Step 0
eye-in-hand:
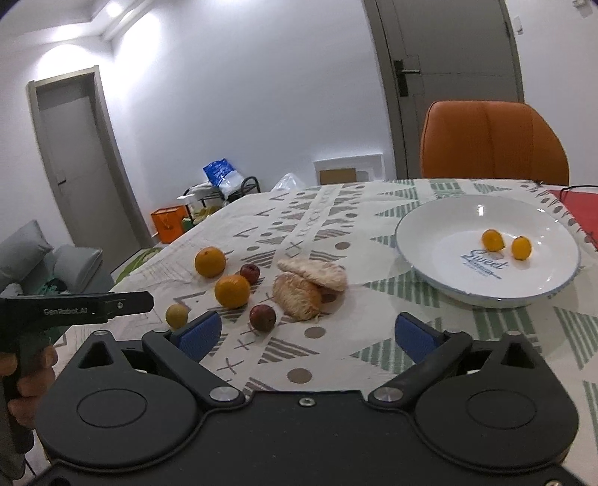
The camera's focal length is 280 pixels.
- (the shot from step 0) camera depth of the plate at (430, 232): 0.305 m
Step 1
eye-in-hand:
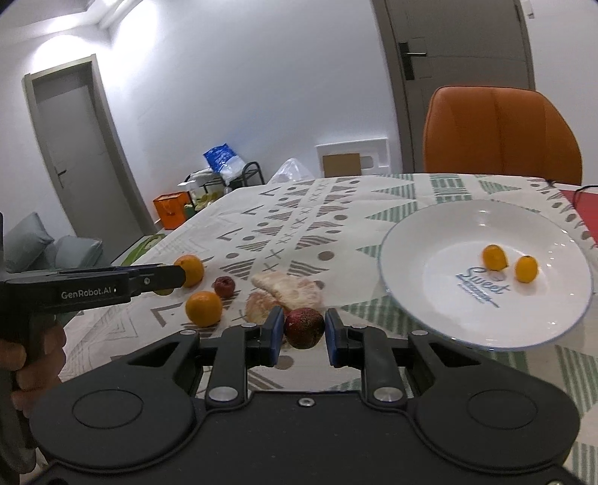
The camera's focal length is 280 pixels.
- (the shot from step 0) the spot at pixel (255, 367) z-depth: 0.211 m
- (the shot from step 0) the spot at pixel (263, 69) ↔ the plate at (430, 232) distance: 1.788 m
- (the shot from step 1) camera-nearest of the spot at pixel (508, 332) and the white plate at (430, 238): The spot at pixel (508, 332)
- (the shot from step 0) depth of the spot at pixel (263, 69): 1.582 m
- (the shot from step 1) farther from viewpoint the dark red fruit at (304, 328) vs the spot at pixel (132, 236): The spot at pixel (132, 236)
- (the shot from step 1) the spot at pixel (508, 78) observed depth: 1.024 m
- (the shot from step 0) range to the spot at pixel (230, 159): 2.021 m
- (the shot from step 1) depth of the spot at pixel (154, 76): 1.863 m
